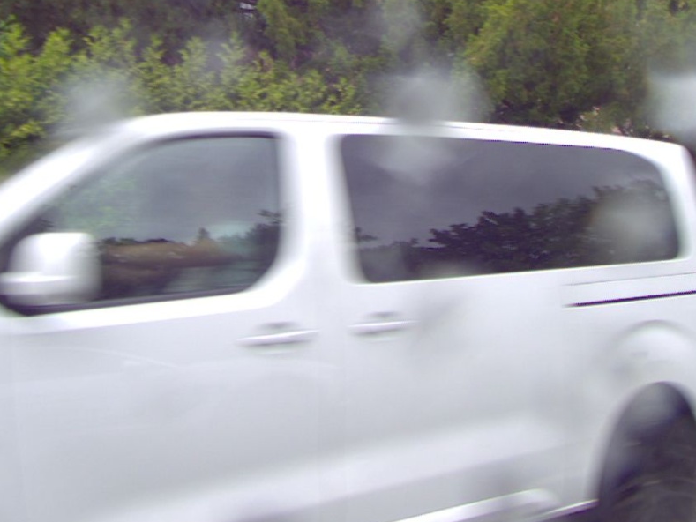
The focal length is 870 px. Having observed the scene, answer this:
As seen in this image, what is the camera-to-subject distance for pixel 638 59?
11261 millimetres

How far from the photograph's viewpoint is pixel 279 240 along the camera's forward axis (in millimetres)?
3069

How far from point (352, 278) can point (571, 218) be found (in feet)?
3.50

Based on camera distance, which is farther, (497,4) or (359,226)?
(497,4)

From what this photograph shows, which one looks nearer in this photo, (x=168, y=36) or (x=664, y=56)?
(x=664, y=56)

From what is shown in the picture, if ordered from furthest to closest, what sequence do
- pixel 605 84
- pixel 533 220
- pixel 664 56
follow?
pixel 605 84 → pixel 664 56 → pixel 533 220

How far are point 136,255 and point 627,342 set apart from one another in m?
2.29

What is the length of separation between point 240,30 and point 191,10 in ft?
4.09

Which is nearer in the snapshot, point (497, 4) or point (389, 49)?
point (497, 4)

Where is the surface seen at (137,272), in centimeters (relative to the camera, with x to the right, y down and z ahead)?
(-68, 4, 275)

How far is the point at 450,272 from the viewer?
135 inches

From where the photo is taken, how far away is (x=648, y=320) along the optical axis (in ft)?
13.3

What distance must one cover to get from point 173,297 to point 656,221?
7.44 feet

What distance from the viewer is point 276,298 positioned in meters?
3.01

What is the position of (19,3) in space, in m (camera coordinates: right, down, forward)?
(-4.82, -3.62, 12.20)

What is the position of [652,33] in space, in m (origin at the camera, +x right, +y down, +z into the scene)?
(3.62, -2.64, 10.65)

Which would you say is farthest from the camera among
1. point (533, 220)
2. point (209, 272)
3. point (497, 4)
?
point (497, 4)

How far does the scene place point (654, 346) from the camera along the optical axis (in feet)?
13.4

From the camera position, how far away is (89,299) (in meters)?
2.65

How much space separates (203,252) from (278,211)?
324 millimetres

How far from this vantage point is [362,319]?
3.18m

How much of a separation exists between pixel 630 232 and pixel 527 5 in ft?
22.4

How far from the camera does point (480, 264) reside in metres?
3.41
